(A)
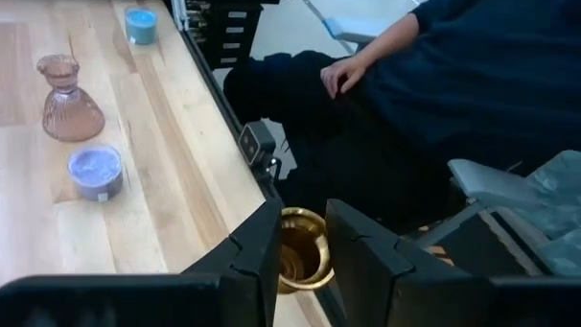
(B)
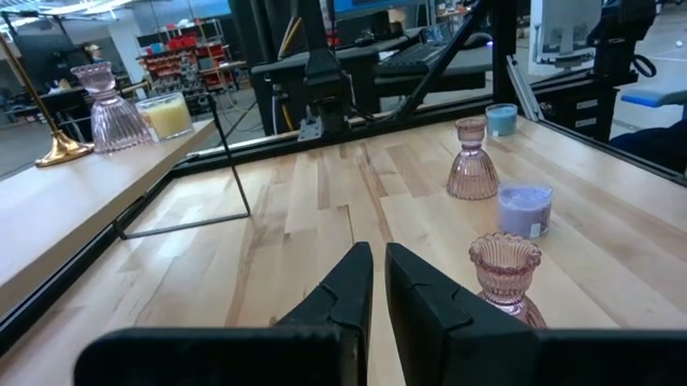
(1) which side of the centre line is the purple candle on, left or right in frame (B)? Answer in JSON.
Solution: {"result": "right"}
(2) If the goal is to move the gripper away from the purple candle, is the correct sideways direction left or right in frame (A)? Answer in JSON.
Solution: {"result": "right"}
